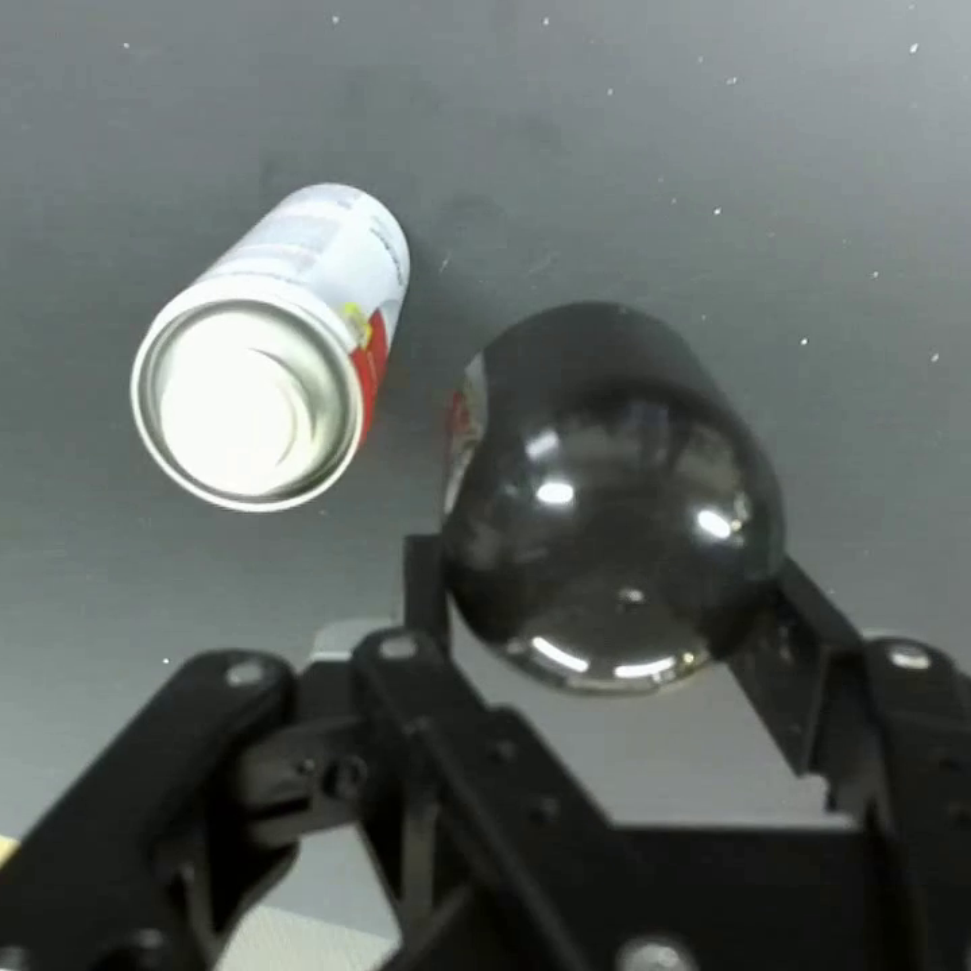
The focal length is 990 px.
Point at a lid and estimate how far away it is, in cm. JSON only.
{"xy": [612, 501], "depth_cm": 13.6}
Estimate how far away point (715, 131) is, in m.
0.32
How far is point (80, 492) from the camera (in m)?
0.39
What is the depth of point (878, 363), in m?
0.35
